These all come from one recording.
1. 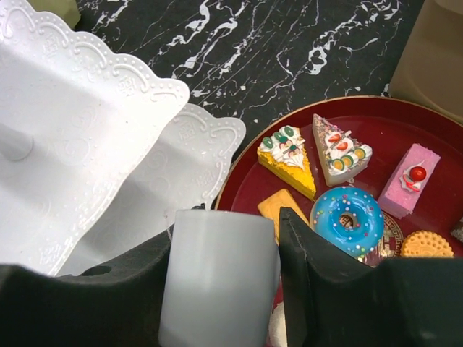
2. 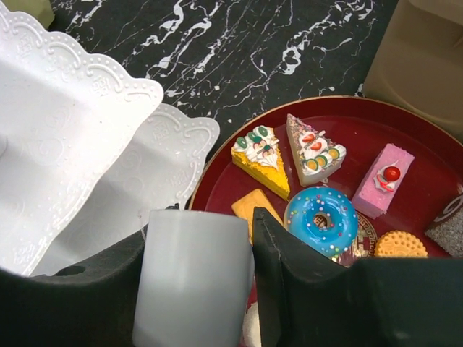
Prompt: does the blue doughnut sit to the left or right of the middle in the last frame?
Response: right

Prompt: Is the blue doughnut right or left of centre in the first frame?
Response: right

